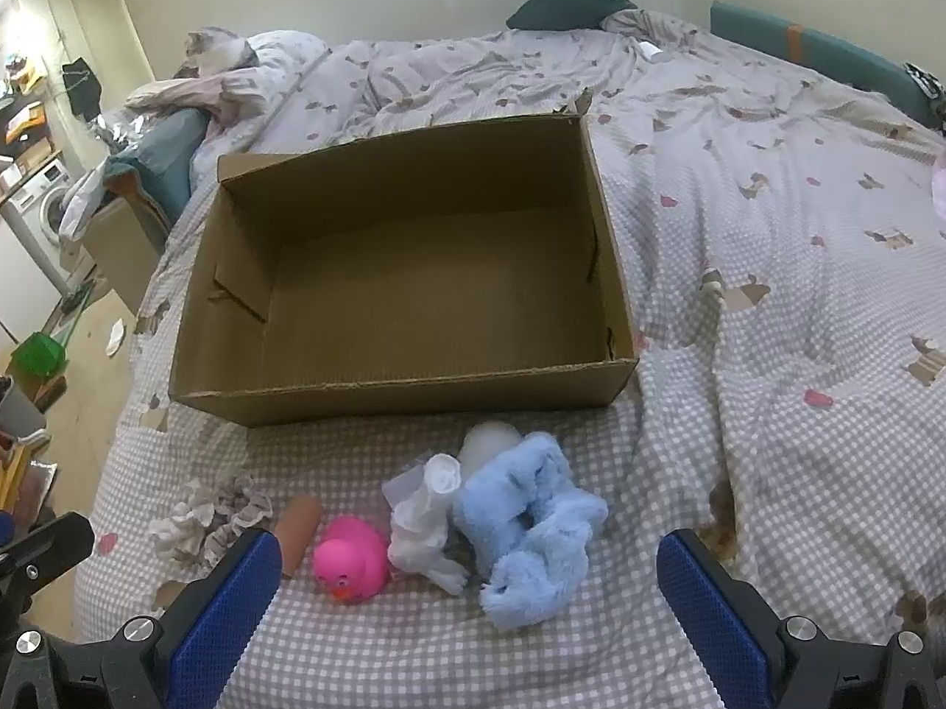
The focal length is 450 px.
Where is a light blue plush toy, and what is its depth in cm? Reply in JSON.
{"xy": [530, 524], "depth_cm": 22.3}
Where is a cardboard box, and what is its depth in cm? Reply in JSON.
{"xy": [431, 268], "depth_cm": 35.7}
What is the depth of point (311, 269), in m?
0.377
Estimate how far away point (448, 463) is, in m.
0.212
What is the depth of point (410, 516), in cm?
21.8
